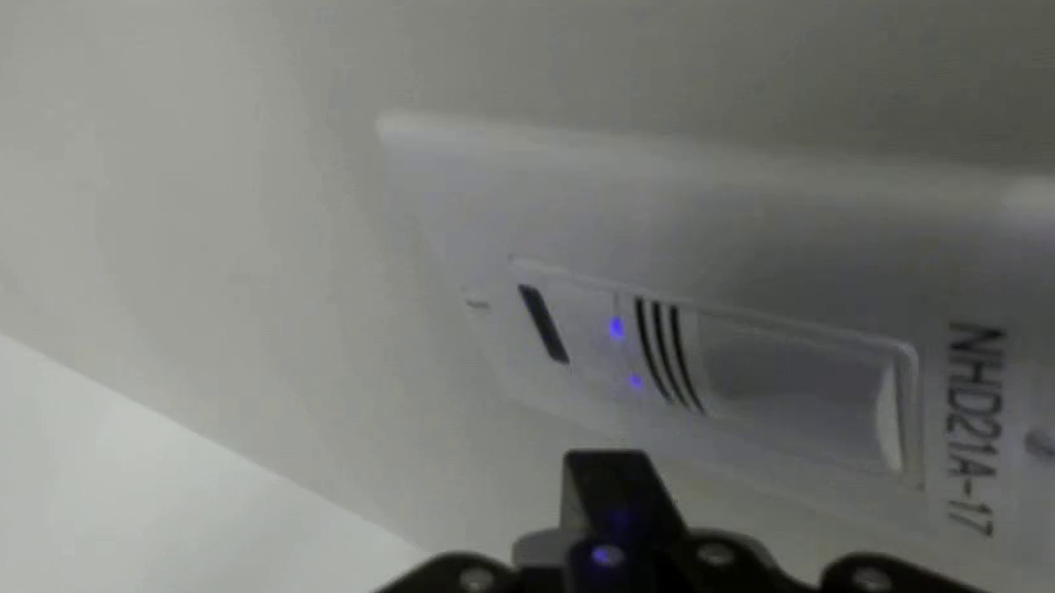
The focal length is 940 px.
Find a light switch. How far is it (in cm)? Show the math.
Location: (799, 386)
Endpoints: (704, 379), (899, 409)
Span in pixels = √((899 - 704)² + (409 - 379)²) = 197 px
Actual span ≈ 2.9 cm
Distance from the camera = focal length × actual span / span in pixels = 940 × 2.9 / 197 = 13.8 cm
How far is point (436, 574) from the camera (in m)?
0.12
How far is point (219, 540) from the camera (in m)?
0.39
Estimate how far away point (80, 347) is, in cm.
45.1
